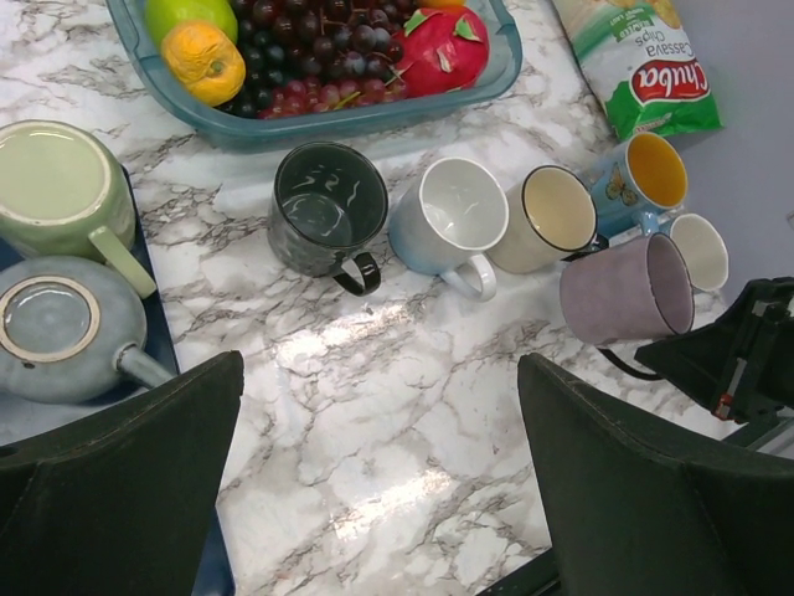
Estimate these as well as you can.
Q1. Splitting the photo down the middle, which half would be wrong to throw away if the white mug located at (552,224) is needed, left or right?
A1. right

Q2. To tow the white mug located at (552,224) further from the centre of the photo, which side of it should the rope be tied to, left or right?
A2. right

